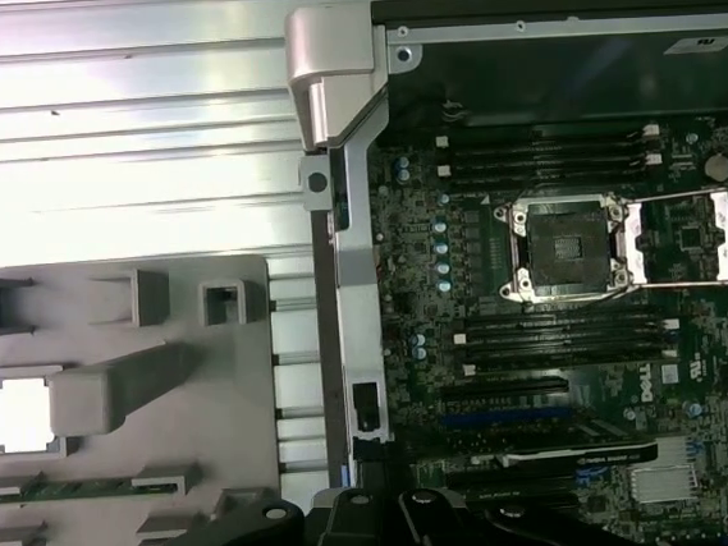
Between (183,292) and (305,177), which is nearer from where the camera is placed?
(305,177)

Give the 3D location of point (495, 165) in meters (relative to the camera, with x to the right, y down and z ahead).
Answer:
(0.094, -0.077, 0.363)

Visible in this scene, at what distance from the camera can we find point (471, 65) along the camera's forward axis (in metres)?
0.249

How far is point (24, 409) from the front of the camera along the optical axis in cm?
34.2

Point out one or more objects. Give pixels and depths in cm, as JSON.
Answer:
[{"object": "cpu", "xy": [23, 413], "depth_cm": 34.2}]

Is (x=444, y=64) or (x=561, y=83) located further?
(x=561, y=83)

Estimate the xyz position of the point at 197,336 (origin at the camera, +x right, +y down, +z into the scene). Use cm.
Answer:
(-12.1, 4.6, 36.5)

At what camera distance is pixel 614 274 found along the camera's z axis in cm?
36.2

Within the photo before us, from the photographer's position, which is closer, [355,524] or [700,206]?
[355,524]

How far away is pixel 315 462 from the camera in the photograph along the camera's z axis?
371 millimetres

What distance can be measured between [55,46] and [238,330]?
25.6 centimetres

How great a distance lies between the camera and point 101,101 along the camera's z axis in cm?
37.2

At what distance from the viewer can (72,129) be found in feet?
1.217

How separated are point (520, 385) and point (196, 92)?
1.050 feet

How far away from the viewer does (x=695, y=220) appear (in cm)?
37.0

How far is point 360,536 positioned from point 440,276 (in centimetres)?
27.2

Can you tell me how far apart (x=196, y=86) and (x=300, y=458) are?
28.8 cm

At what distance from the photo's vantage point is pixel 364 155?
0.737 feet
